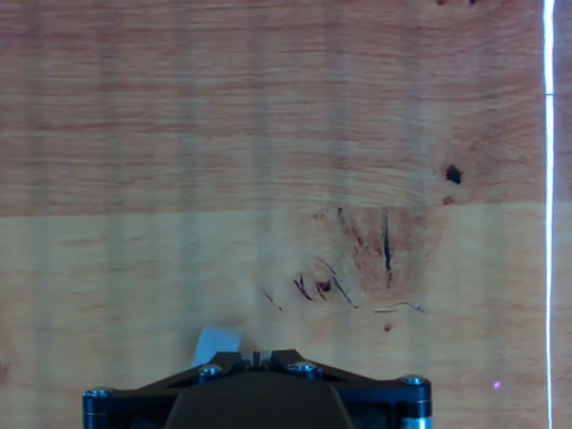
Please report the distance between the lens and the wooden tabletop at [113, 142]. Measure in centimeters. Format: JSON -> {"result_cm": 28.6}
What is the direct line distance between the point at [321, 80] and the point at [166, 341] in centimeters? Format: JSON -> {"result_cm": 16.2}
